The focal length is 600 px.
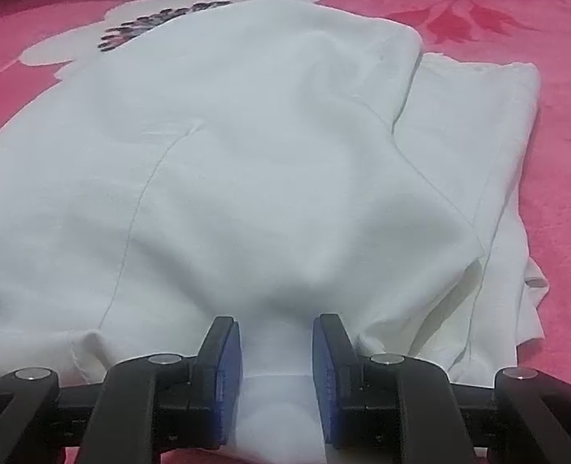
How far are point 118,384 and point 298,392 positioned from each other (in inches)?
2.20

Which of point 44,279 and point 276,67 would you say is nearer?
point 44,279

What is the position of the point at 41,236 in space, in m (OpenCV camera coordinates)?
(-0.069, 0.002, 0.163)

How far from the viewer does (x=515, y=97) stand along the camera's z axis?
0.249 meters

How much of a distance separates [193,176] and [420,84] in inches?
5.16

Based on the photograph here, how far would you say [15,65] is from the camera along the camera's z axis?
445 millimetres

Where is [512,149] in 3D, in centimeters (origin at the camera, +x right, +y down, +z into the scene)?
(8.3, -2.9, 21.1)

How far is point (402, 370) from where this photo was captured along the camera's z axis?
0.100 meters

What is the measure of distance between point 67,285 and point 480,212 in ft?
0.378

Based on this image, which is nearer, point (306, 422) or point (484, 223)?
point (306, 422)

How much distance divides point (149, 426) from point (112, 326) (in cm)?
6.8

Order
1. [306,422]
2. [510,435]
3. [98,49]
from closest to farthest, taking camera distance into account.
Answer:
[510,435], [306,422], [98,49]

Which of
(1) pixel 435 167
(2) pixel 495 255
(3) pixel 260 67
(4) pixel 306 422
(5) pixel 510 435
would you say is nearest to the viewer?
(5) pixel 510 435

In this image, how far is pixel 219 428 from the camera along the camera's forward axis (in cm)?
9.7

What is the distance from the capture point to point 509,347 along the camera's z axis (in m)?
0.134

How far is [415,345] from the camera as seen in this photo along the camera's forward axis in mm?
141

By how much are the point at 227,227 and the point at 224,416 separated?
0.069 metres

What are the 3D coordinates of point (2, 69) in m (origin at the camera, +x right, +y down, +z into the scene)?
(-0.229, -0.129, 0.442)

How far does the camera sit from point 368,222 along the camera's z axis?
163mm

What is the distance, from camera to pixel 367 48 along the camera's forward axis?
292 millimetres

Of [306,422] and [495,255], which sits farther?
[495,255]

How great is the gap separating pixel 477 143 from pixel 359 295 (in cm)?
9.1

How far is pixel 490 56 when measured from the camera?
0.395 m
